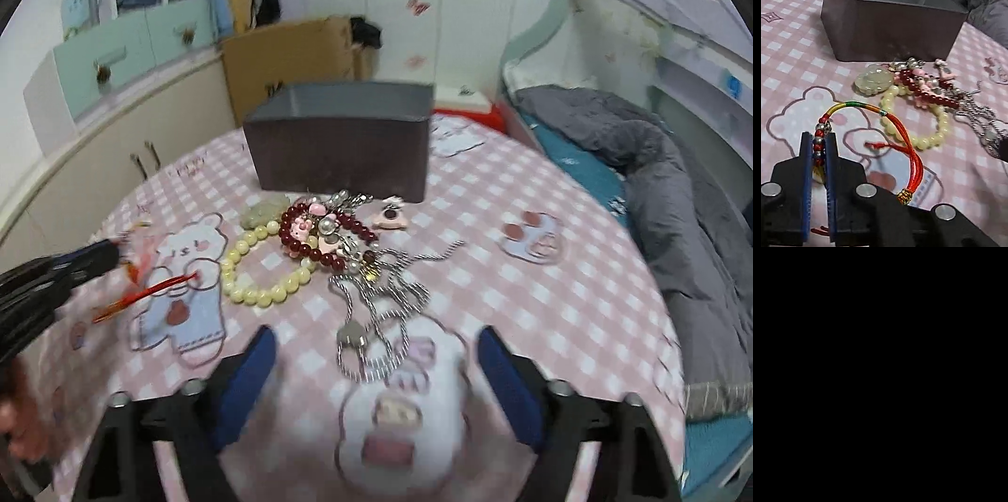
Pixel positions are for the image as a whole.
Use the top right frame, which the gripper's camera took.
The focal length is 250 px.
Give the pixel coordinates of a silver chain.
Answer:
[978,112]

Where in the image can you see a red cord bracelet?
(904, 136)

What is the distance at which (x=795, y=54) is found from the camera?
0.741 feet

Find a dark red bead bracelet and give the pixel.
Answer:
(923,94)

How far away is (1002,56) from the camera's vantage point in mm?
382

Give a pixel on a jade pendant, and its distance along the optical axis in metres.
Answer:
(873, 80), 0.226 metres

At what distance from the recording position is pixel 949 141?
0.715 ft

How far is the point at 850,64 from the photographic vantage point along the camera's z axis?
0.24 meters

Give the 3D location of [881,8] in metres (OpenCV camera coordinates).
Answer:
(0.000, -0.100, 0.209)

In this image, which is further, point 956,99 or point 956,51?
point 956,51

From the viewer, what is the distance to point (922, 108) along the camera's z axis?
0.23 meters

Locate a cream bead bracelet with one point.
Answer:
(941, 131)

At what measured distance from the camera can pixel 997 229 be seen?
0.17 meters

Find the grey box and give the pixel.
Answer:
[891,29]

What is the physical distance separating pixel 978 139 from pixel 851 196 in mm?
181

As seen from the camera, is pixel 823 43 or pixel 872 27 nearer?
pixel 872 27

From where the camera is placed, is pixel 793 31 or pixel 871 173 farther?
pixel 793 31

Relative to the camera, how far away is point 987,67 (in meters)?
0.33

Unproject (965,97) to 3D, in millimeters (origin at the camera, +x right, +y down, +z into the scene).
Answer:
(88, -24, 265)

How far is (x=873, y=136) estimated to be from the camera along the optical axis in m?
0.19

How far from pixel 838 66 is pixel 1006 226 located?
0.21 m

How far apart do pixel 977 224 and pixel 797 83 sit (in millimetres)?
185

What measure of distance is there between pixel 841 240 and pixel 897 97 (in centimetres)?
17.3
